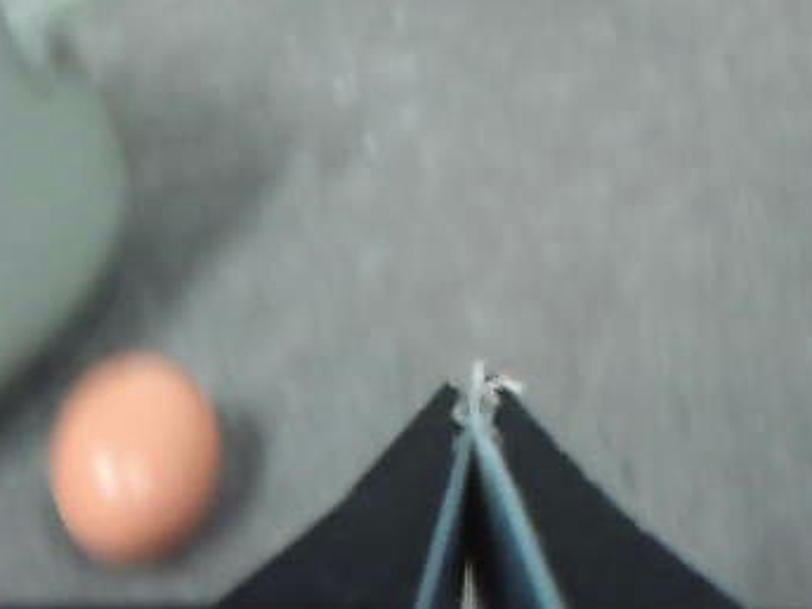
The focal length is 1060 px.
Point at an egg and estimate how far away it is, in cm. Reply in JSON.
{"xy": [138, 447], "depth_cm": 28.3}
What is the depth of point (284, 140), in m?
0.489
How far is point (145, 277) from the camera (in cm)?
40.8
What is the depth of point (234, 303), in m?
0.387
